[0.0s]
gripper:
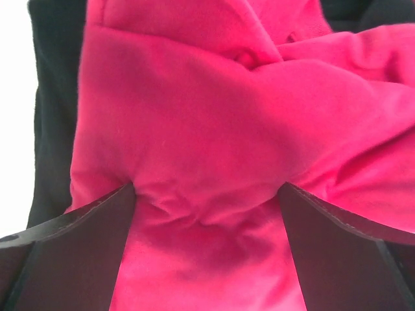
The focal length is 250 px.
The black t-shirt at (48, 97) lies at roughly 5.1in from the camera.
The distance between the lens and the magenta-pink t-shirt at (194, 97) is 4.5in.
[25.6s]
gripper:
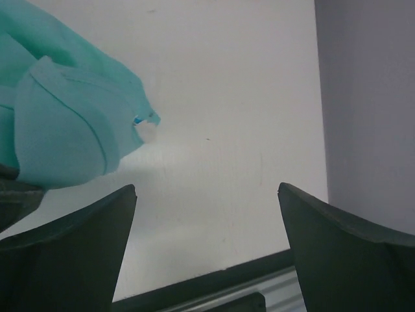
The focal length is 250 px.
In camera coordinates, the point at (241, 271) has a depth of 14.4in.
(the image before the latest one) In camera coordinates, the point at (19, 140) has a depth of 6.5in.
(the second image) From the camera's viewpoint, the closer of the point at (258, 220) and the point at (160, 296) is the point at (160, 296).
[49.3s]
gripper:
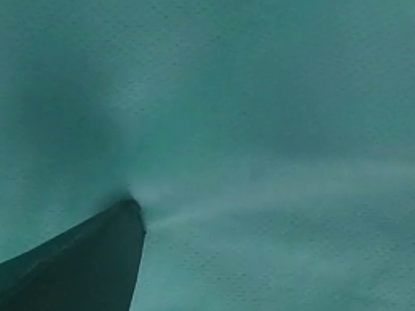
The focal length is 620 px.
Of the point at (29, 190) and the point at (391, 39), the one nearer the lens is the point at (391, 39).
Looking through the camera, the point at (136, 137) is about 5.4in away.
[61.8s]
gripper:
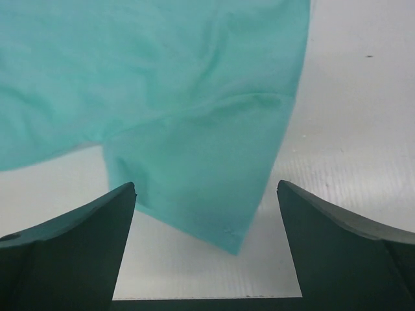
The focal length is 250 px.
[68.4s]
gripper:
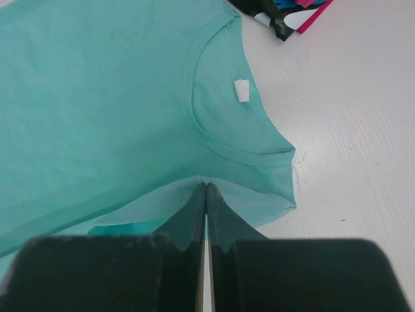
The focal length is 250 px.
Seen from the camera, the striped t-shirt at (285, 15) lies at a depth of 10.4in.
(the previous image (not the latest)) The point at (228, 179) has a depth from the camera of 8.6in.
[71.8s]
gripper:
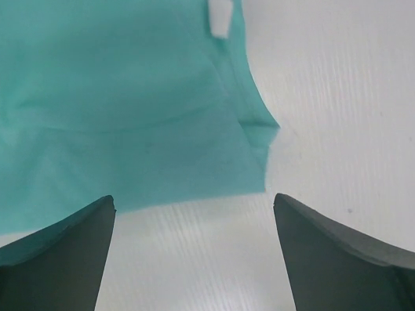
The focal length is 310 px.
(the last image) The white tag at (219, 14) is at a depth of 8.6in.
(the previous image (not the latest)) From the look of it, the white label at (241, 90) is 11.8in from the camera.
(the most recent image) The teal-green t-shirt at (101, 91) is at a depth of 8.7in.
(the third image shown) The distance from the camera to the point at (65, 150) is 5.6in.
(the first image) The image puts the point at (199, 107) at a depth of 4.6in.
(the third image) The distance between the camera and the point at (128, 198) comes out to 5.7in.
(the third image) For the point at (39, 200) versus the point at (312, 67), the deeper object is the point at (39, 200).
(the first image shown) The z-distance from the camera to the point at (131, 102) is 4.6in.
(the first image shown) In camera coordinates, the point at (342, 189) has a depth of 5.5in.
